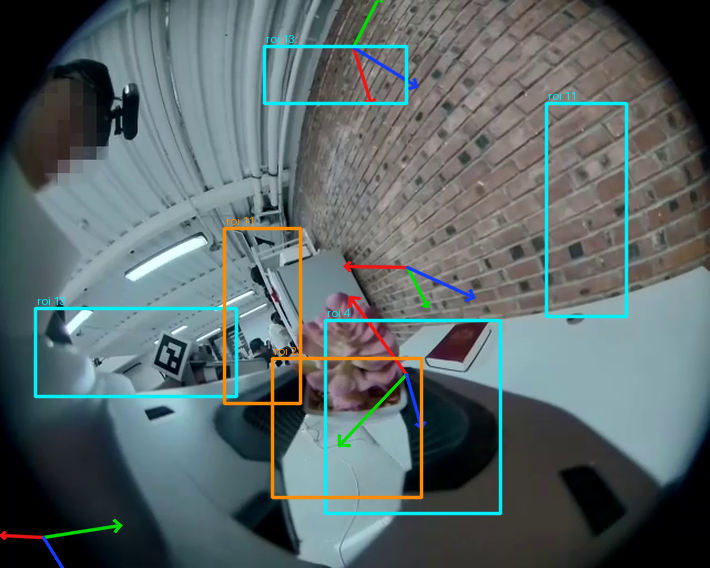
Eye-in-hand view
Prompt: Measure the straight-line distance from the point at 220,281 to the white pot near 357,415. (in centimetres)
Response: 423.3

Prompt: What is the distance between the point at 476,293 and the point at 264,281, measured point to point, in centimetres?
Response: 163.7

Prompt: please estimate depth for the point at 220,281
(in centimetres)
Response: 306.8

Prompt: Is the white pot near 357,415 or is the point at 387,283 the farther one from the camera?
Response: point at 387,283

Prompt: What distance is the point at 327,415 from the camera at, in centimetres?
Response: 7.6

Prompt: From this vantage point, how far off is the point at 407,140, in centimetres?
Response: 54.3

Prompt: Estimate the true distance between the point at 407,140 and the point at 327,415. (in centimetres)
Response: 83.8

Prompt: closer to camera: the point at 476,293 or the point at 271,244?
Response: point at 476,293

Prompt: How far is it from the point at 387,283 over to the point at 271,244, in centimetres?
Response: 189.2

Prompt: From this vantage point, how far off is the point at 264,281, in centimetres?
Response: 148.6

